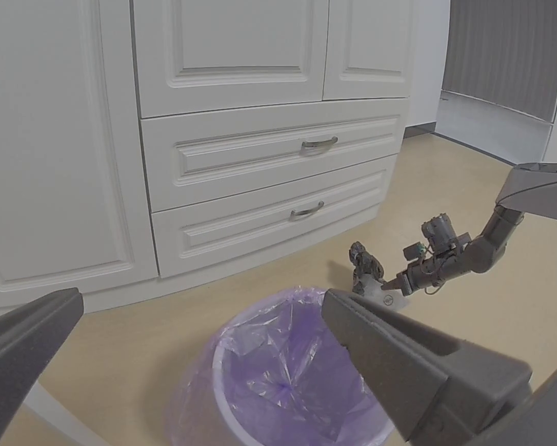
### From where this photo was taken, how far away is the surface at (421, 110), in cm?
It's about 190.1 cm away.

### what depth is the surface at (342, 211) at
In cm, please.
85.0 cm, roughly.

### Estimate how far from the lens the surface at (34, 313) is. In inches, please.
Depth: 2.2 in.

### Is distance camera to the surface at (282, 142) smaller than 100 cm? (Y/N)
Y

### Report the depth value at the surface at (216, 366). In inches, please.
Approximately 11.4 in.

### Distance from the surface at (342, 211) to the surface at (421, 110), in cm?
Around 160.7 cm, point to point.

